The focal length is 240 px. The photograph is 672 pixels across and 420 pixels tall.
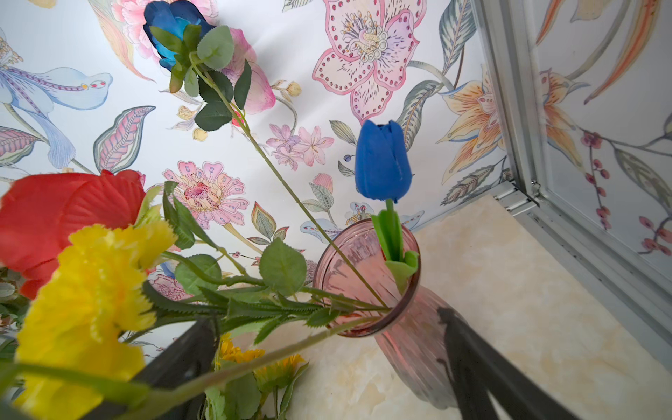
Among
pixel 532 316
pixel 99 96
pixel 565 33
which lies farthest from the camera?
pixel 99 96

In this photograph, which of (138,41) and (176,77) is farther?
(138,41)

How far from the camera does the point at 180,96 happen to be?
0.328m

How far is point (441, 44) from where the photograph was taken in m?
0.308

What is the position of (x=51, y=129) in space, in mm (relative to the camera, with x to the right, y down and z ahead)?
(-407, -97, 343)

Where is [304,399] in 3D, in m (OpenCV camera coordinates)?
(-0.037, 0.295, 0.374)

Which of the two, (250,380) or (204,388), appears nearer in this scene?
(204,388)

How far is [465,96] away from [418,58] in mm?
93

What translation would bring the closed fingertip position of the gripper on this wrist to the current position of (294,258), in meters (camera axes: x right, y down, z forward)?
(-0.024, -0.013, 0.070)

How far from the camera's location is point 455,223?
1.352 ft

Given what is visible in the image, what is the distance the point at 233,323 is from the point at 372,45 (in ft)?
1.070

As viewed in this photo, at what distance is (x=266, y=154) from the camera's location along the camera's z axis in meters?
0.380

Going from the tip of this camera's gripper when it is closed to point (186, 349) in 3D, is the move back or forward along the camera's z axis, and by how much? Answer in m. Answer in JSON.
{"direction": "back", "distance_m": 0.017}

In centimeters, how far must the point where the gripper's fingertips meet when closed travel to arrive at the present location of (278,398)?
41.4

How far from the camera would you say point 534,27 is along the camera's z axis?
0.263 metres

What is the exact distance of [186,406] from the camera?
0.260 feet

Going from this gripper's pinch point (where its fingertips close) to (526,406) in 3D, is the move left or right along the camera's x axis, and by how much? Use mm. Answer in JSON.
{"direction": "right", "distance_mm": 48}

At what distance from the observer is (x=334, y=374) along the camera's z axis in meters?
0.372

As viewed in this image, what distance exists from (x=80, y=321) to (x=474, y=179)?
1.627ft

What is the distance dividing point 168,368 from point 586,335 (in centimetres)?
36.9

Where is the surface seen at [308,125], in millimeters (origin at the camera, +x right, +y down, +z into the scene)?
(-30, -108, 358)

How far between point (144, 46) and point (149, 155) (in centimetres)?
14.7

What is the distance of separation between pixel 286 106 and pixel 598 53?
334 millimetres

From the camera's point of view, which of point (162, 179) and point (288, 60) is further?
point (162, 179)

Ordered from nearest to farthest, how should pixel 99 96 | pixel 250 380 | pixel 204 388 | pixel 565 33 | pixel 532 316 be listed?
1. pixel 204 388
2. pixel 565 33
3. pixel 532 316
4. pixel 99 96
5. pixel 250 380

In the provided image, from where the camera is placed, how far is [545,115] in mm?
319

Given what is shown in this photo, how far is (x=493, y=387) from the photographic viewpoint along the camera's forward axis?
0.069 meters
